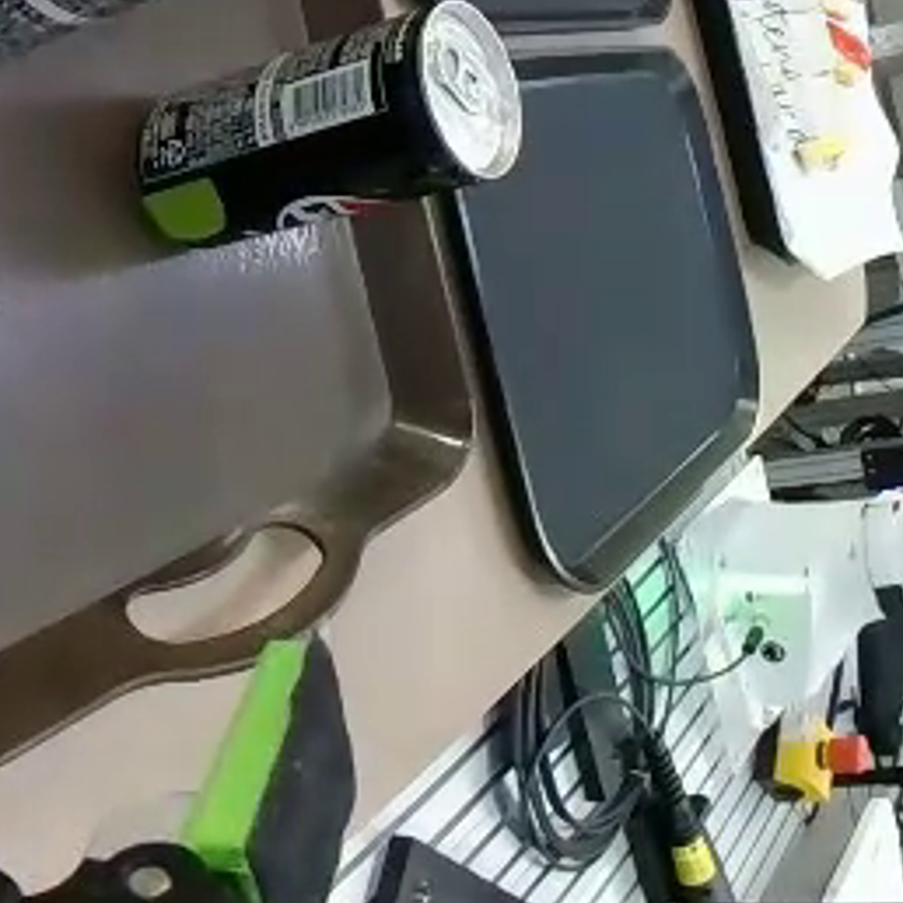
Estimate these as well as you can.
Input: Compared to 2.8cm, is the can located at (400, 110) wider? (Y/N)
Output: Y.
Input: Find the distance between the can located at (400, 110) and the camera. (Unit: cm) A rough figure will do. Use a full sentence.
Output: The estimated depth of the can located at (400, 110) from the camera is 33cm.
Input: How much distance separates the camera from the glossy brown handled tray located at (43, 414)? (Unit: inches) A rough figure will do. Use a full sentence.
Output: In camera coordinates, the glossy brown handled tray located at (43, 414) has a depth of 13in.
